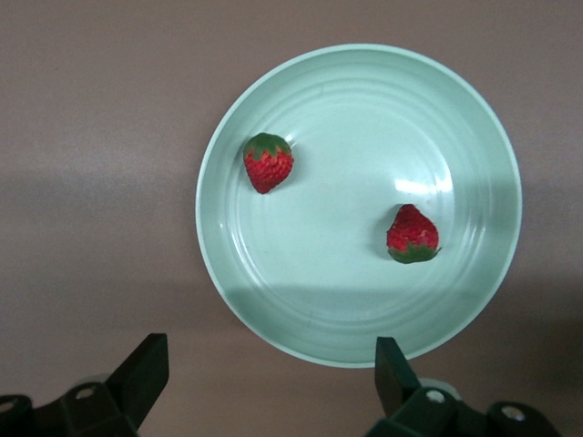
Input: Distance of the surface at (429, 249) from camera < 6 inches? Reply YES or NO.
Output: NO
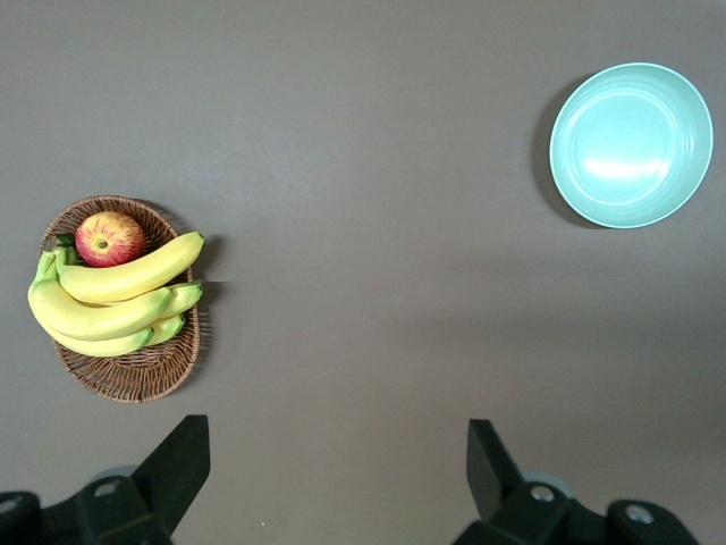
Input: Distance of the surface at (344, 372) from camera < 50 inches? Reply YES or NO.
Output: YES
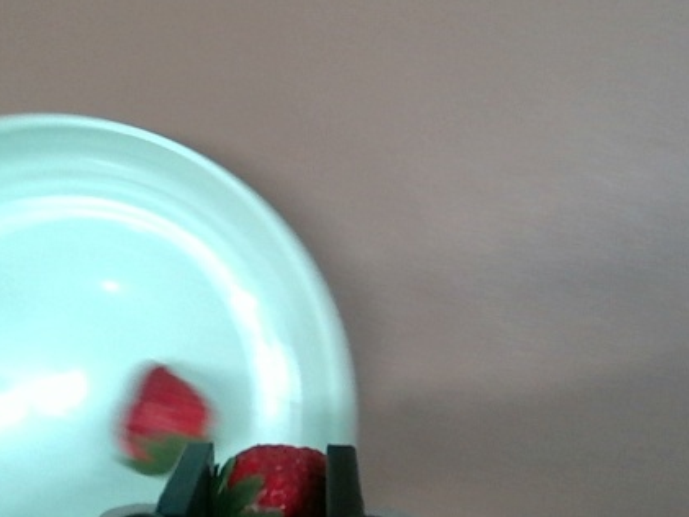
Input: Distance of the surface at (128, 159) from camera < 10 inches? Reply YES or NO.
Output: YES
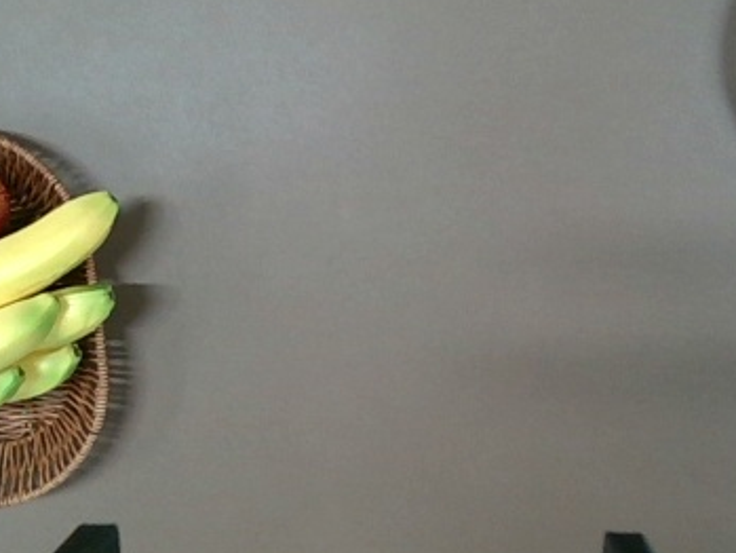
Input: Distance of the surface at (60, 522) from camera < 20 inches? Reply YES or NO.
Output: NO
